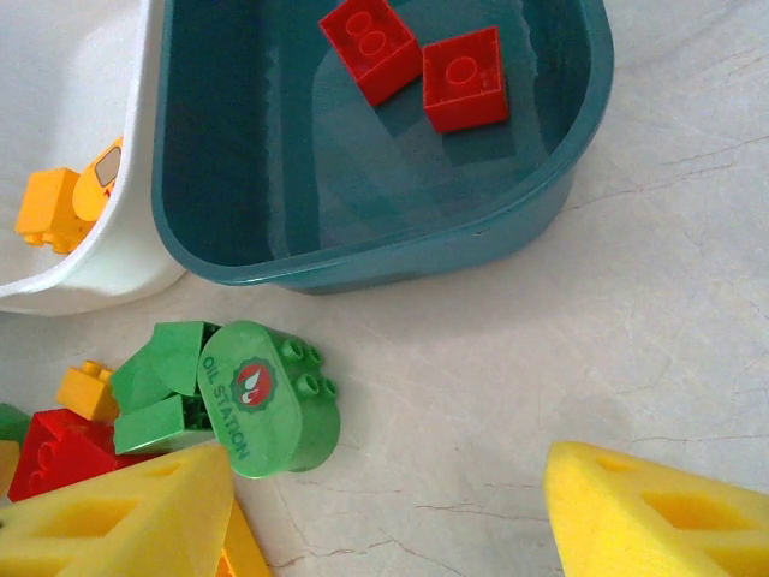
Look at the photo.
Getting the yellow brick at [84, 393] to the green oval brick at [268, 396] means moving it which way on screen, right or left? Right.
which direction in depth does the white bin at [78, 60] travel to get to the green oval brick at [268, 396]: farther from the camera or closer to it? Closer.
Right or left: which way would the white bin at [78, 60] need to move to be horizontally centred in the frame? Right.
